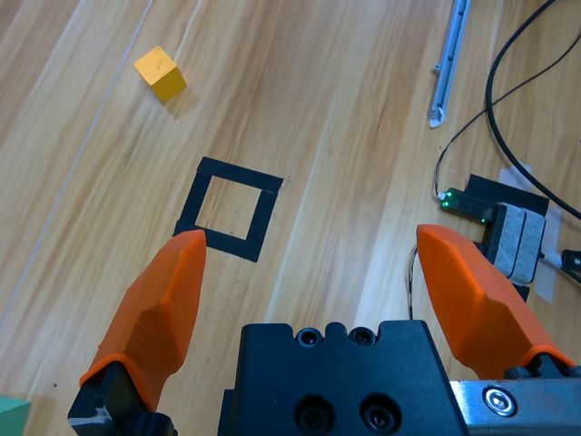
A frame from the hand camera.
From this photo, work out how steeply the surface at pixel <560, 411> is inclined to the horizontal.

about 38 degrees

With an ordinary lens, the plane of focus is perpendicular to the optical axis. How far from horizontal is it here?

about 14 degrees

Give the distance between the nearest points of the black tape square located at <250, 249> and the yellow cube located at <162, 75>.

about 9 cm

